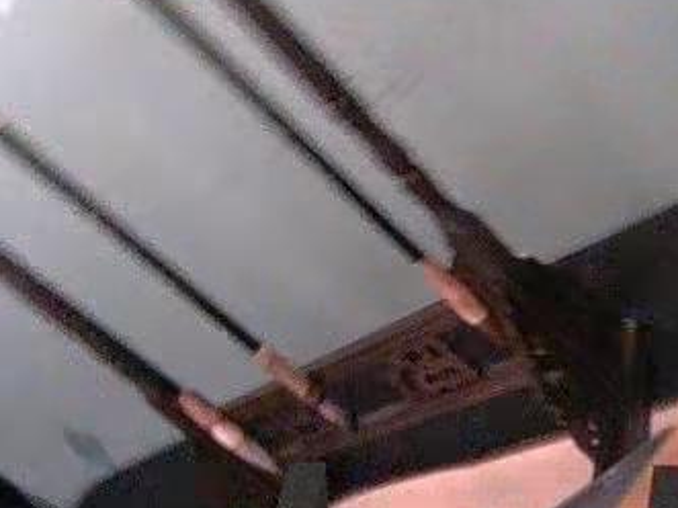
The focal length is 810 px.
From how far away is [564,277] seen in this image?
0.367 m

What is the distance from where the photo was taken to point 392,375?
409mm

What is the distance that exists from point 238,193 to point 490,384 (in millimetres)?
286

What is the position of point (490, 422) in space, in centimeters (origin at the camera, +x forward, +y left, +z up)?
(45.5, -8.7, -9.6)

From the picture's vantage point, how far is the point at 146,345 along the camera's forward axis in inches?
31.02

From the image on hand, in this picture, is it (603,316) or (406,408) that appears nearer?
(603,316)

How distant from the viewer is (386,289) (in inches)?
24.42

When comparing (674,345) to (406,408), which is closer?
(674,345)

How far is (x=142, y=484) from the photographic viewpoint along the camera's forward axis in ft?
2.890

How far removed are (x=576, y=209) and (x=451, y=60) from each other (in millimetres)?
128

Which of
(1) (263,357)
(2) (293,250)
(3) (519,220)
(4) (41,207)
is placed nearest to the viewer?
(1) (263,357)

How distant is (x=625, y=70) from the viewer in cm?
42.9

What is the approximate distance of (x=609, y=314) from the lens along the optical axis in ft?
1.253

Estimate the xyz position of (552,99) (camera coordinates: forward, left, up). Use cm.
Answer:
(45.8, -12.5, 9.0)

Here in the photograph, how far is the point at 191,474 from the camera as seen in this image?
788 mm

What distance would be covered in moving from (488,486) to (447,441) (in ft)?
0.194

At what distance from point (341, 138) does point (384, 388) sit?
0.610ft

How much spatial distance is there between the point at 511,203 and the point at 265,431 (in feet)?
0.688

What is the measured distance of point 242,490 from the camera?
0.512 m

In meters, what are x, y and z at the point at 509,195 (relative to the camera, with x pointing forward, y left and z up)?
(0.517, -0.111, 0.038)

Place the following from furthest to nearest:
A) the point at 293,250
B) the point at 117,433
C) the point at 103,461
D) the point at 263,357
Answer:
the point at 103,461 > the point at 117,433 > the point at 293,250 > the point at 263,357

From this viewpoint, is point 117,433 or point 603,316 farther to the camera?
point 117,433

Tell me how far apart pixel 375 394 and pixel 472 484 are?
0.074 m
